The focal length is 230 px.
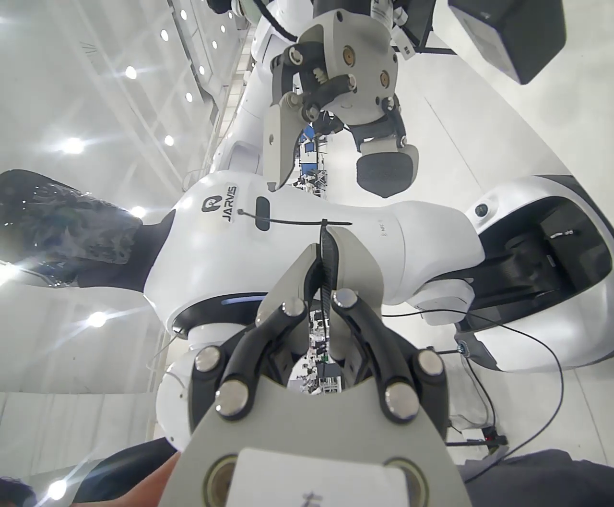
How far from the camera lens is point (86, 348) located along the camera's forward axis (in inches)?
119.09

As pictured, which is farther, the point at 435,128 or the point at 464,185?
the point at 435,128

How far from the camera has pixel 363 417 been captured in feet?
0.182

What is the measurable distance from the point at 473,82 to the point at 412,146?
1.562m

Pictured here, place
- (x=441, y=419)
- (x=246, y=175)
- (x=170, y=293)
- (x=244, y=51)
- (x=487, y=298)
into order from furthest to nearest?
(x=244, y=51) > (x=487, y=298) > (x=246, y=175) > (x=170, y=293) > (x=441, y=419)

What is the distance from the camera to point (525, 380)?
906 mm

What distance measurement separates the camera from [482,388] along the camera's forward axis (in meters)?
1.133

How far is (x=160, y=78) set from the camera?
13.315 ft

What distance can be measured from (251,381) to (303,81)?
0.161 m

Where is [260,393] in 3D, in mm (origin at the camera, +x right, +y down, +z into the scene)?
(-15, 41, 61)

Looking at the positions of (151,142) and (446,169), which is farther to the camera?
(151,142)

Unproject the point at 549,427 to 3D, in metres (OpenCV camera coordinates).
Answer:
(0.887, 0.702, 0.794)

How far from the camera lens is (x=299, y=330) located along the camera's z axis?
8.2 centimetres

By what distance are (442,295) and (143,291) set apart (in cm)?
57.6

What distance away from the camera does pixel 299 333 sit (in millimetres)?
83

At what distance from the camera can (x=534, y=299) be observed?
0.682m

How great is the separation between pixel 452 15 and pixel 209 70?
6.499 meters
